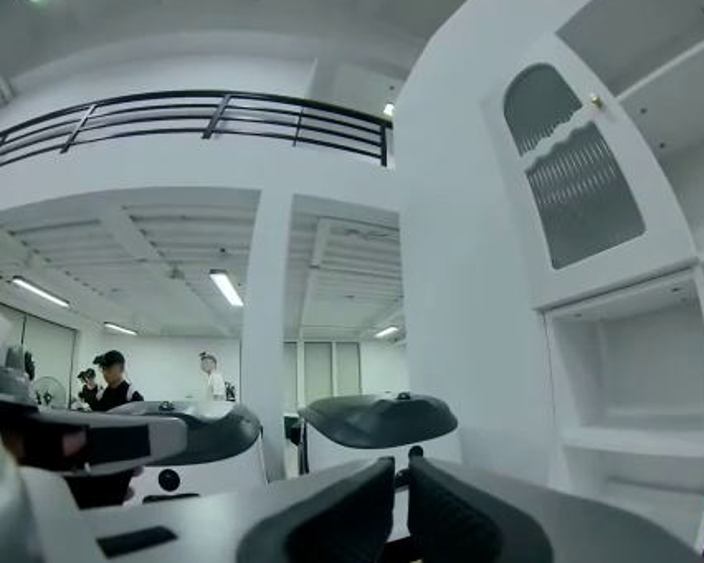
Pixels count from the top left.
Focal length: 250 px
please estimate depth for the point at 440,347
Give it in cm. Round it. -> About 119 centimeters.
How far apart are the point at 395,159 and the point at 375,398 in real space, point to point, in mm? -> About 2192 millimeters.
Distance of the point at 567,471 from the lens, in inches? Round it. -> About 11 inches.
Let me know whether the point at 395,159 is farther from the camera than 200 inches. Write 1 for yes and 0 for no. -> 0
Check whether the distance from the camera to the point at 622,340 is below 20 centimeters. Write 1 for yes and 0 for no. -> 0
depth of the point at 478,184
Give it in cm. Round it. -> About 103 centimeters.
